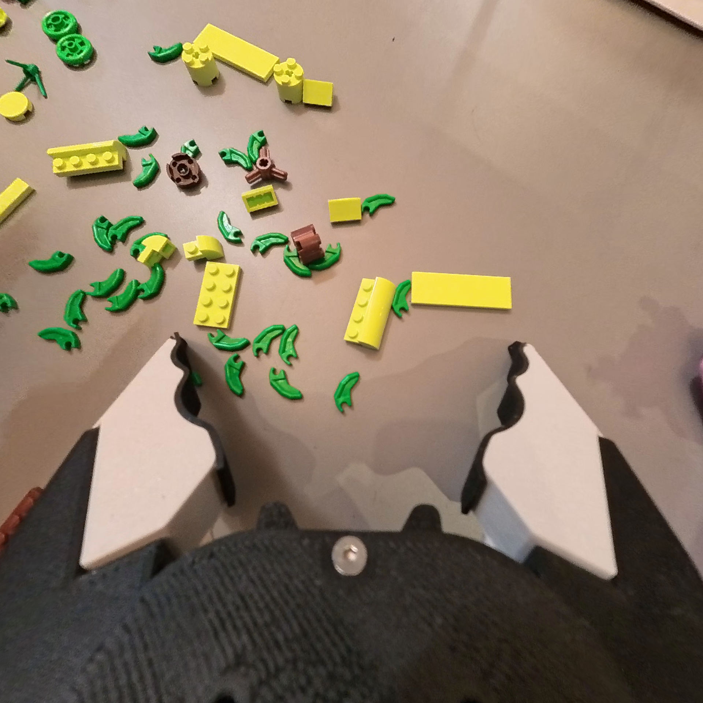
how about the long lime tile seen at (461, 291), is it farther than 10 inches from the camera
no
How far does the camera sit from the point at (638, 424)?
From the viewpoint of this photo, the point at (638, 424) is 5 inches away.
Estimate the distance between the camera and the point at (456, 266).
The distance between the camera and the point at (456, 266) comes out to 6 inches.
